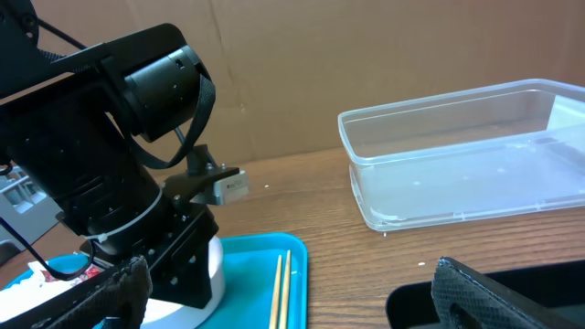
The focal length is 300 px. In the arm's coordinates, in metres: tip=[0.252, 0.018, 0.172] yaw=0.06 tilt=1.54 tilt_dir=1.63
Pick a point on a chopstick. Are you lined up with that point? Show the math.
Chopstick: at (279, 265)
Where the gripper would land if lowered straight down: below the picture
Gap right in the picture ≈ -0.051 m
Gap up in the picture ≈ 0.189 m
Picture right, in the arm's axes = (cos(yaw), sin(yaw)) = (cos(0.06), sin(0.06)) = (0.998, 0.060)
Picture up, in the arm's axes = (-sin(yaw), cos(yaw)) = (-0.060, 0.998)
Move = gap right · picture right + gap up · picture up = -0.051 · (0.998, 0.060) + 0.189 · (-0.060, 0.998) = (-0.062, 0.186) m
Goal = tip + move = (0.252, 0.018) + (-0.062, 0.186) = (0.190, 0.204) m
Length of the move = √((-0.062)² + 0.186²) = 0.196 m
Lined up (within 0.02 m)? 0.196 ≥ 0.02, so no
